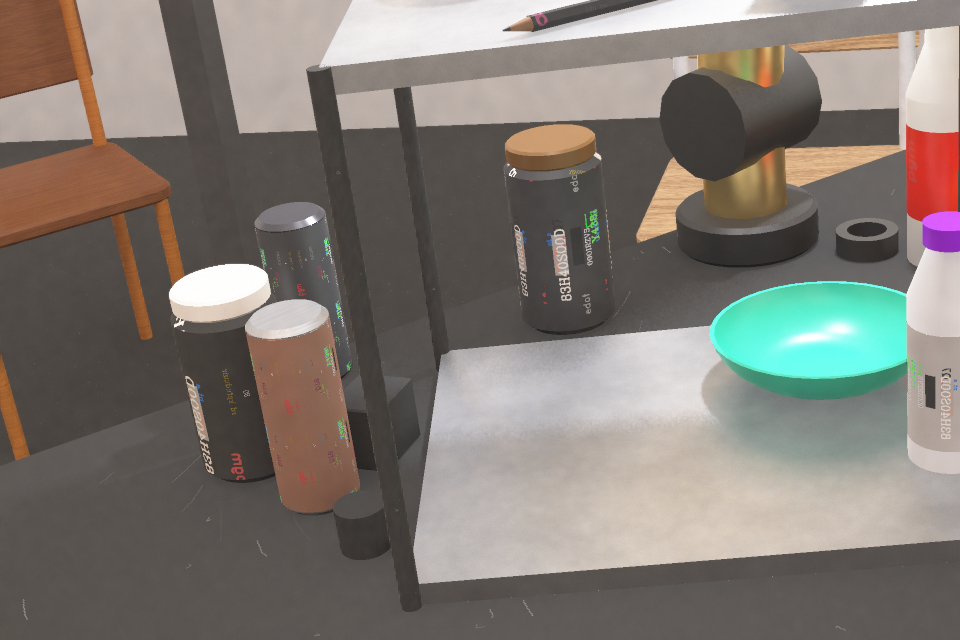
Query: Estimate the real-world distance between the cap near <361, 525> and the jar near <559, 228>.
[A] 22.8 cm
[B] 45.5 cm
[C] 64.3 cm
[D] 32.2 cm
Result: D
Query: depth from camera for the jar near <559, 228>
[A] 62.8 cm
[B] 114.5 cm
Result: B
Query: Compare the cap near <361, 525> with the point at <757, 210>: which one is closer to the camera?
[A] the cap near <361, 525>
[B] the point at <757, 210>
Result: A
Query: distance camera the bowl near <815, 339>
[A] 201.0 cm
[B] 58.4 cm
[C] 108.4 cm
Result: C
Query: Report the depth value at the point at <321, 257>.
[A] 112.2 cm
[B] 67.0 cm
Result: A
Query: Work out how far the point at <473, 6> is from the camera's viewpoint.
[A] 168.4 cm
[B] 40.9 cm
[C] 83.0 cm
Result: C
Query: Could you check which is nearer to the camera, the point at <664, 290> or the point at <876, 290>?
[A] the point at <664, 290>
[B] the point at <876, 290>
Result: B
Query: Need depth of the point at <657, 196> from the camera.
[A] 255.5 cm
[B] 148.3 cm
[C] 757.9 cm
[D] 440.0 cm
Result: A
